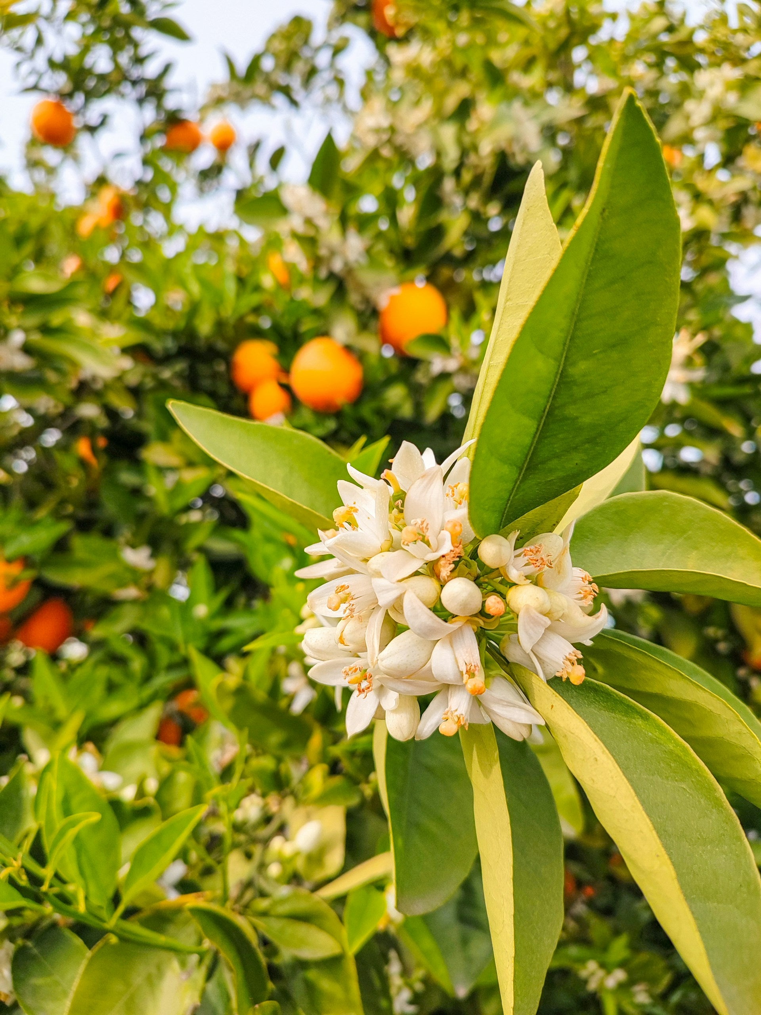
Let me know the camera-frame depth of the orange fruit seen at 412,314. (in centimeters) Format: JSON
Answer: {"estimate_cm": 76.5}
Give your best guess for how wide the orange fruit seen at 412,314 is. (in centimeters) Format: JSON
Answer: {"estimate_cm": 7.2}
